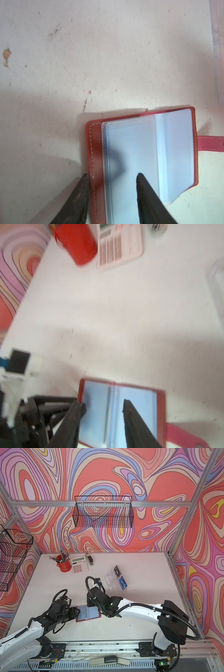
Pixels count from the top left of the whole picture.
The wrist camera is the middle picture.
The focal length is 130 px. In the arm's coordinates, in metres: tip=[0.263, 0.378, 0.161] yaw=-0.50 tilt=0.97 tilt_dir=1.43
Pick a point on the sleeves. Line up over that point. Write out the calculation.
Sleeves: pixel (139, 398)
Where the gripper would land: (136, 400)
Error right in the image ≈ 0.006 m
Error up in the image ≈ 0.002 m
Image right, in the arm's axes = (cos(yaw), sin(yaw)) = (cos(-0.50), sin(-0.50)) = (0.878, -0.479)
Image up, in the arm's axes = (-sin(yaw), cos(yaw)) = (0.479, 0.878)
Move = error right * image right + error up * image up = 0.006 * (0.878, -0.479) + 0.002 * (0.479, 0.878) = (0.006, -0.001) m
Target = tip + move = (0.263, 0.378) + (0.006, -0.001) = (0.269, 0.377) m
Length of the move = sqrt(0.006^2 + (-0.001)^2) = 0.006 m
Lined up to begin with (within 0.02 m)? 0.006 < 0.02, so yes
